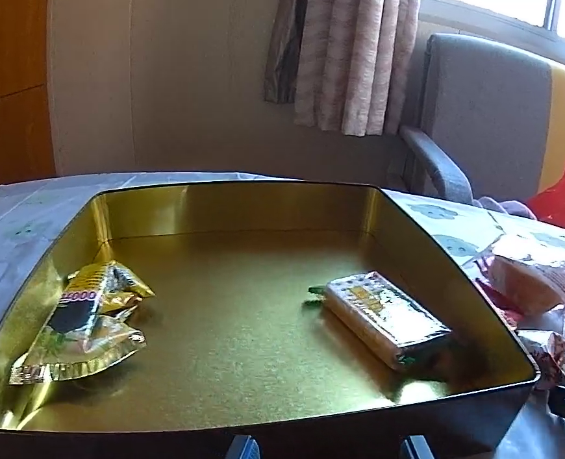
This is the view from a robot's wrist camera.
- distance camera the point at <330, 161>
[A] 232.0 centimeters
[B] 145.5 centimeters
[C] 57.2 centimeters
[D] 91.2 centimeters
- B
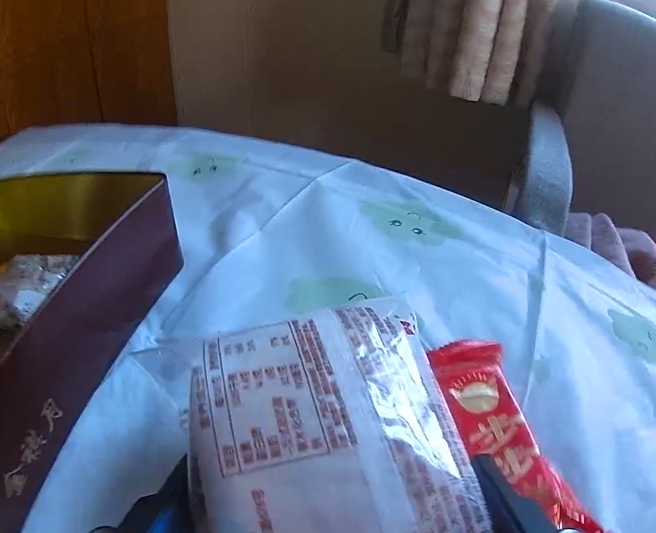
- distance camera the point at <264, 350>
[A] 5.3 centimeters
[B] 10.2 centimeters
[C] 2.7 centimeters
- B
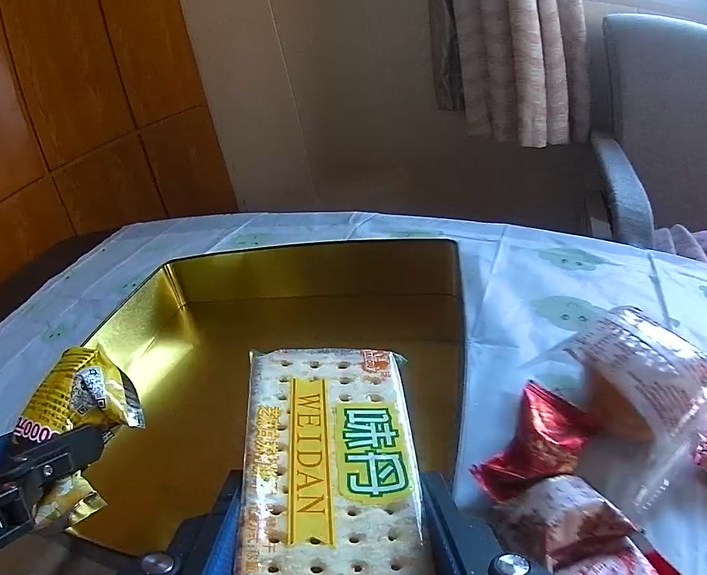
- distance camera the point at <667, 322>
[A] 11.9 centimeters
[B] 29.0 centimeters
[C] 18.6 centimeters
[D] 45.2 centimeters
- B
